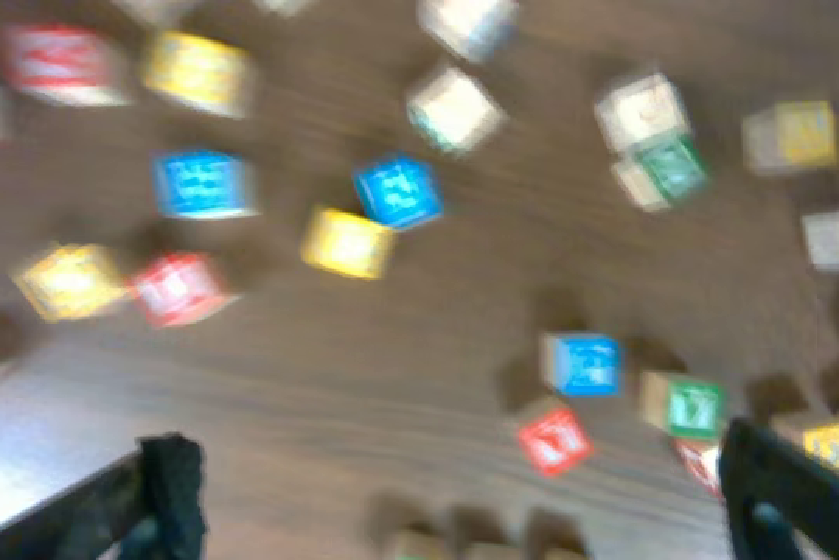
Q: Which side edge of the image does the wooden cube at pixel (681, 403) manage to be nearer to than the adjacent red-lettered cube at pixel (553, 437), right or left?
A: Right
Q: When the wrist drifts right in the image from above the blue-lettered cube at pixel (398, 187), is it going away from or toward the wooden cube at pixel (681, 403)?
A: Toward
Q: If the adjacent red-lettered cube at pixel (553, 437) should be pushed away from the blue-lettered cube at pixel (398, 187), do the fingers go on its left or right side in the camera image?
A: Left
